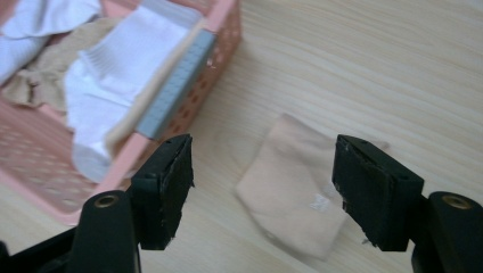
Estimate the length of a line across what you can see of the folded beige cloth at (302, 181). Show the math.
True span ≈ 9.8 cm
Edges: (272, 238), (326, 137)
Span in pixels = √((326 - 272)² + (238 - 137)²) = 115 px
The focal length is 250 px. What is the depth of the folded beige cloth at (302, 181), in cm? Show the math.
Distance = focal length × true span / span in pixels = 250 × 9.8 / 115 = 21.3 cm
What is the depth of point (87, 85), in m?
0.227
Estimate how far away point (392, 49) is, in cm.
23.3
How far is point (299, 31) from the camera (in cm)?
24.7
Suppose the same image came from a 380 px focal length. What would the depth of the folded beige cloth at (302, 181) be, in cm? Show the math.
Distance = focal length × true span / span in pixels = 380 × 9.8 / 115 = 32.4 cm
